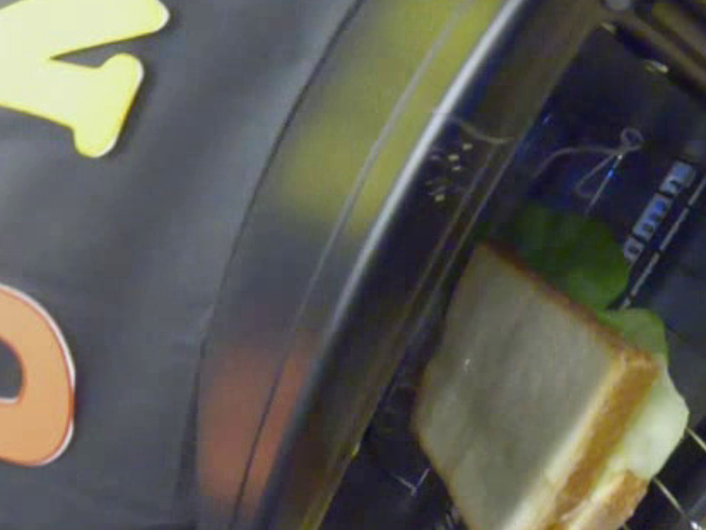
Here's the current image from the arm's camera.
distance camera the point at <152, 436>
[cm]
Its depth is about 61.4 centimetres.

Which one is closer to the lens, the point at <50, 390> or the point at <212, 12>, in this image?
The point at <212, 12> is closer to the camera.

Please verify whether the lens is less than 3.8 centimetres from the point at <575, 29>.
No

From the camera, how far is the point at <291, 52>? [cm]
Around 50.3 centimetres.

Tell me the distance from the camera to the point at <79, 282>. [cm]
About 56.6 centimetres.

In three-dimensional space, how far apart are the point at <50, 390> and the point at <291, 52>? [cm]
Straight line: 49.6 centimetres.

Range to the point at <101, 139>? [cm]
I'd say 52.9 centimetres.

